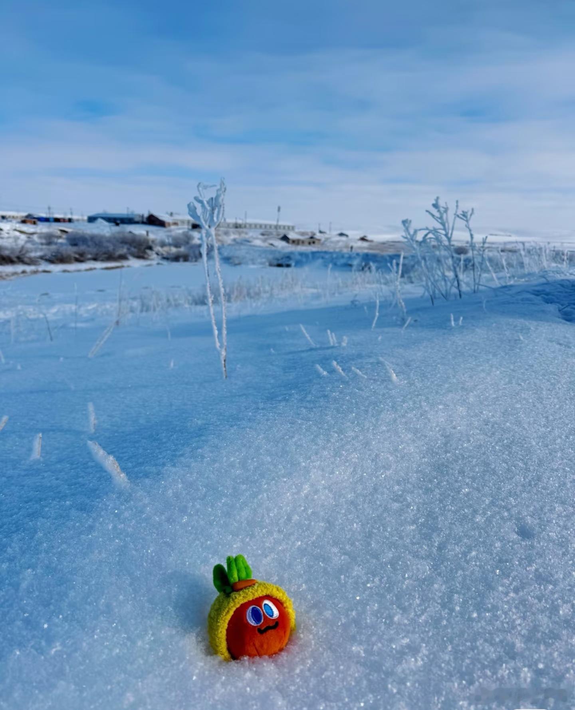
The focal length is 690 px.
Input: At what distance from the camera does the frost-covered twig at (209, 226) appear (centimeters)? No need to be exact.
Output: Close to 134 cm.
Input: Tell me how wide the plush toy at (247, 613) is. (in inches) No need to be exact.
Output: Around 4 in, I'd say.
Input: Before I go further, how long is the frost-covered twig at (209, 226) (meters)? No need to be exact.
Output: I'd guess 0.38 m.
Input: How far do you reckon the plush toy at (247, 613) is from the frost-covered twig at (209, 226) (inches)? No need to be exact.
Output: Around 32 in.
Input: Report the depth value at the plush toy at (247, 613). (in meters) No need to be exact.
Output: It's roughly 0.71 m from the lens.
